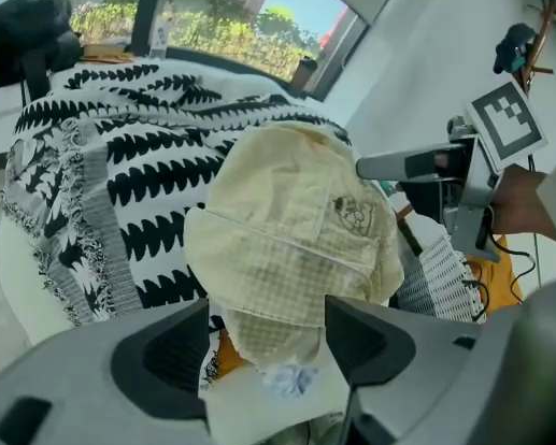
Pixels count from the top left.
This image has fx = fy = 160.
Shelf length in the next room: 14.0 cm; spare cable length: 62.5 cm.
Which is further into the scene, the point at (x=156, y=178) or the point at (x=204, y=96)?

The point at (x=204, y=96) is further.

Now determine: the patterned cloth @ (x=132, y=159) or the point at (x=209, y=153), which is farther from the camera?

My answer is the point at (x=209, y=153).

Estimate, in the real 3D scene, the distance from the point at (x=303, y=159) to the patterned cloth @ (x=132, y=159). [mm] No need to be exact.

Roughly 190 millimetres in a straight line.

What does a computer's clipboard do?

It temporarily holds copied or cut data so that it can be pasted elsewhere.

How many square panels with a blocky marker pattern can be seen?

Just one

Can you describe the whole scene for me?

A pale yellow piece of fabric with a small drawing on it is held up in front of the camera, with gripper jaws in the foreground and another gripper on the right. Behind it are boldly patterned fabric and a pale surface. A window at the back looks out on greenery.

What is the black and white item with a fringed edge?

It is a patterned cloth, like a throw or blanket.

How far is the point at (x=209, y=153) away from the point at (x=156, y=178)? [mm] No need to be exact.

That's roughly 86 millimetres.

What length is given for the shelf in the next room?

14.0 cm

